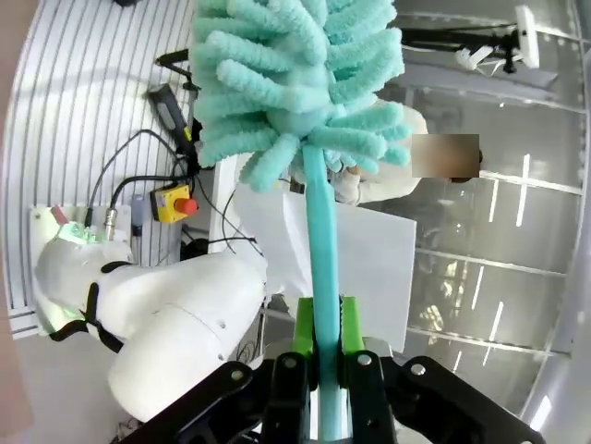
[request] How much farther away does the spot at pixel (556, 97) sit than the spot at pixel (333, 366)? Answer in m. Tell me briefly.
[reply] I'd say 1.7 m.
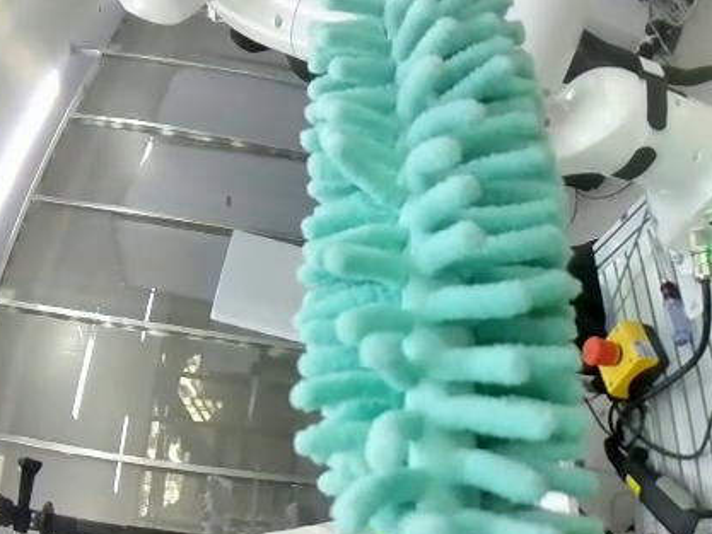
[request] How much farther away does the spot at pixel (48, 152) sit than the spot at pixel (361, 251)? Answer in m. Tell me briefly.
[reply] I'd say 2.8 m.
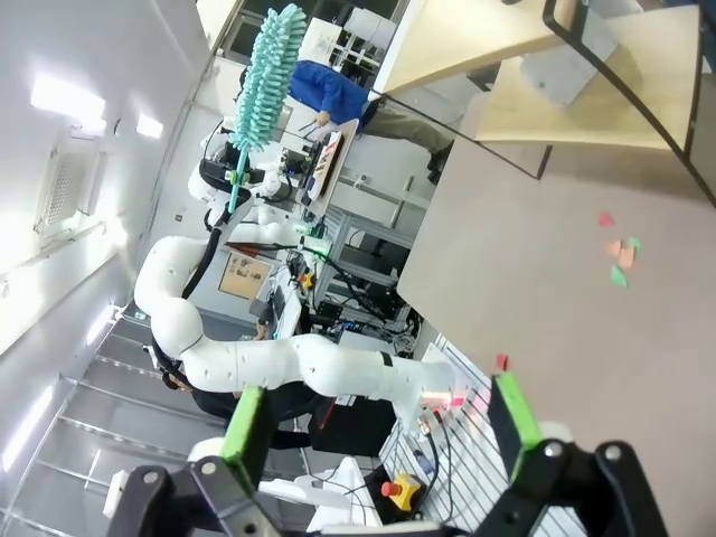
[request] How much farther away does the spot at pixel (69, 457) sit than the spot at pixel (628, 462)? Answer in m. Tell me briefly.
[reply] I'd say 2.3 m.
